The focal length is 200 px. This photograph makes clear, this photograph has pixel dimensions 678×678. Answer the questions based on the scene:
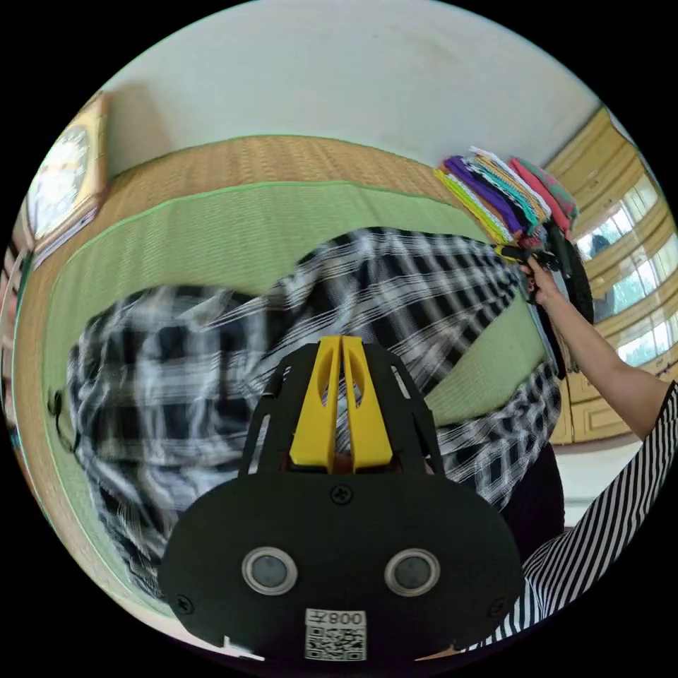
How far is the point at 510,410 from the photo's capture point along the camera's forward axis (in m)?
0.268

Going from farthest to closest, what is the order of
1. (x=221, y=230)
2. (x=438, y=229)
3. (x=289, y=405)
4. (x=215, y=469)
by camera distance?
(x=438, y=229)
(x=221, y=230)
(x=215, y=469)
(x=289, y=405)

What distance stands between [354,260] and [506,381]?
1.125 feet

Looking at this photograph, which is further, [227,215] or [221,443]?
[227,215]

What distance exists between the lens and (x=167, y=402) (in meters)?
0.138

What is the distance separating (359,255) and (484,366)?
0.269 m

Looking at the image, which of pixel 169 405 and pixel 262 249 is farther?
pixel 262 249

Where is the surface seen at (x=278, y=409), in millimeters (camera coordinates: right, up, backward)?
(-25, -26, -75)

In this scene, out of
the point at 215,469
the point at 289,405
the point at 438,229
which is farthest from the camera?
the point at 438,229

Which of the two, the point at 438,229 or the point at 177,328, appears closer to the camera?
the point at 177,328

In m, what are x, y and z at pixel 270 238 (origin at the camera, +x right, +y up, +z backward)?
(-0.093, 0.141, -0.228)

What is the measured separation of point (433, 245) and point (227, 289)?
35.4 cm

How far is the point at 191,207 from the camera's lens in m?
0.203

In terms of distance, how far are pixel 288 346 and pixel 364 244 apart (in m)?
0.184

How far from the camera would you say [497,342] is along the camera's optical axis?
1.020ft

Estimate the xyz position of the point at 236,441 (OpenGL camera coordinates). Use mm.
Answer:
(-93, -83, -148)

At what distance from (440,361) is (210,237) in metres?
0.347

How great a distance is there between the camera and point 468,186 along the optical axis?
459mm

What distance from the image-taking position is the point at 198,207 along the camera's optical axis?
20.7cm

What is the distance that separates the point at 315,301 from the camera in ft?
0.713

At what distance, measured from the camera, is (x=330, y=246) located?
248 mm

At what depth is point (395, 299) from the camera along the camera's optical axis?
255 millimetres
